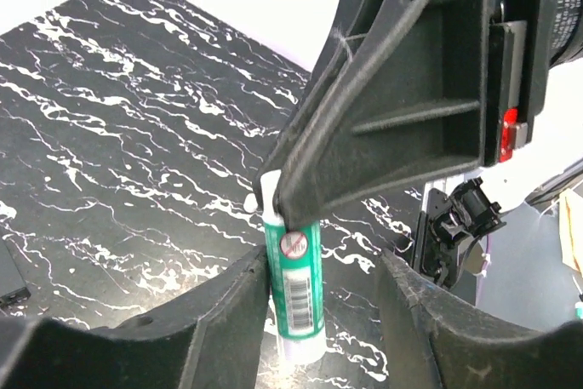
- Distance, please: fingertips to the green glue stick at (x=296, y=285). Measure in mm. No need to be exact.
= 23
